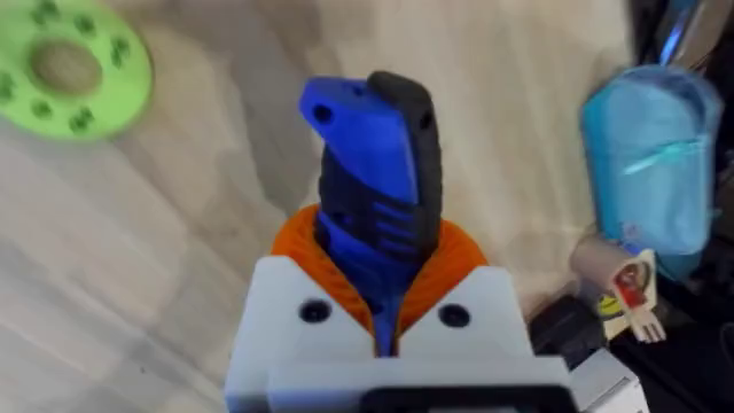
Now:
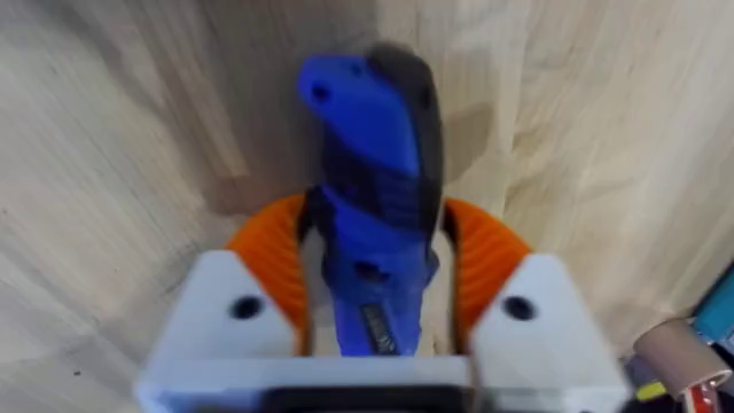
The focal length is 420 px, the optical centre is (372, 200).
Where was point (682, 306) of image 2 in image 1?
[584, 224]
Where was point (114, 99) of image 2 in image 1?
[118, 188]
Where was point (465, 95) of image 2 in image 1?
[300, 129]
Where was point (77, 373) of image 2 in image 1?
[142, 370]
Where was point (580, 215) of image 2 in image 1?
hidden
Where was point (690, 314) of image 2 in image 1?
[599, 228]
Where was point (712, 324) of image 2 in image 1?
[612, 229]
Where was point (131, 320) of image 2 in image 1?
[164, 322]
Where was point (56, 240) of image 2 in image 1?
[109, 275]
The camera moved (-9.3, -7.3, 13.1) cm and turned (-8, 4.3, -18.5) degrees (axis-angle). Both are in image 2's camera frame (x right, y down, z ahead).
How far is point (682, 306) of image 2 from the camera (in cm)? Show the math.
Same point in image 1: (584, 224)
Lens distortion: small
Corrected for the turn = (584, 224) rotated by (8, -4.3, 18.5) degrees = (536, 225)
Disparity in x = 536 - 682 = -146 px
Pixels from centre = 536 - 372 = 164 px
Depth = (focal length * move right - pixels from centre * move ahead) / disparity = (420 * (-9.3) - 164 * 13.1) / (-146) = (-3906 - 2148.4) / (-146) = -6054.4 / (-146) = 41.5 cm
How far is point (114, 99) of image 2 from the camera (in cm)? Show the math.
Same point in image 1: (118, 188)
Lens distortion: small
Corrected for the turn = (118, 188) rotated by (8, -4.3, 18.5) degrees = (94, 35)
Disparity in y = 35 - 99 = -64 px
Pixels from centre = 35 - 200 = -165 px
Depth = (focal length * move down - pixels from centre * move ahead) / disparity = (420 * (-7.3) - (-165) * 13.1) / (-64) = (-3066 - (-2161.5)) / (-64) = -904.5 / (-64) = 14.1 cm
